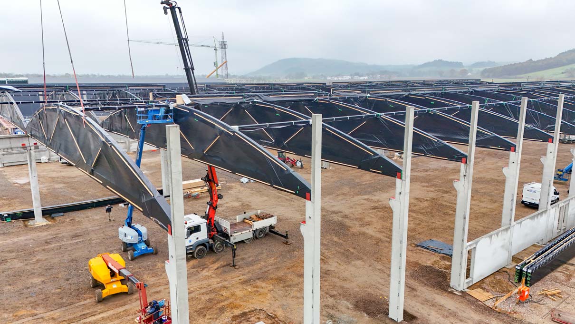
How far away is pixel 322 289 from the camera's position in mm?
16312

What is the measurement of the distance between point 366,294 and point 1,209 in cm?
2425

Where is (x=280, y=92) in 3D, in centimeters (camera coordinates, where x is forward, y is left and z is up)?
(3466, 59, 599)

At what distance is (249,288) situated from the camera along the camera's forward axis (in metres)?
16.4

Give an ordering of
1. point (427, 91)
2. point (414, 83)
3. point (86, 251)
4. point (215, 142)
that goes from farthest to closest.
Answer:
1. point (414, 83)
2. point (427, 91)
3. point (86, 251)
4. point (215, 142)

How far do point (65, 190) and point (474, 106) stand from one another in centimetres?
2908

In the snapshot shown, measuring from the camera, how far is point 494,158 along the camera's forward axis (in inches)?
1692

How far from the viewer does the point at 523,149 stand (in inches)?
1922

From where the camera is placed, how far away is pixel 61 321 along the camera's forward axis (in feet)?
45.9

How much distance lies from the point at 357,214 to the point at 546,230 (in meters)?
9.99

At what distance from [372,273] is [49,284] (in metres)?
13.6

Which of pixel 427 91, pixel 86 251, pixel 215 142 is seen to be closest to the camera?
pixel 215 142

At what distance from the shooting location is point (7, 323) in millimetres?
13930

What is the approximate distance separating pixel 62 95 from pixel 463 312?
95.7ft

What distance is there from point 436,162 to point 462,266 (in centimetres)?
2688

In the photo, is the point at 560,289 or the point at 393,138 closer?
the point at 560,289

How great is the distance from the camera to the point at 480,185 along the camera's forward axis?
3200 cm

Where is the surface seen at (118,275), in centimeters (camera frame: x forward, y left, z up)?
(1577, 660, -443)

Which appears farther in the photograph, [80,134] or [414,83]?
[414,83]

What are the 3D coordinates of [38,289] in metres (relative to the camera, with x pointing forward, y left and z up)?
(16.16, 9.96, -5.11)

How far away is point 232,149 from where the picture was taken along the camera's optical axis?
1542 centimetres

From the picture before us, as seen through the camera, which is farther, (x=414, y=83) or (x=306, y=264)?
(x=414, y=83)

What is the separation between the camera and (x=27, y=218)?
24438mm
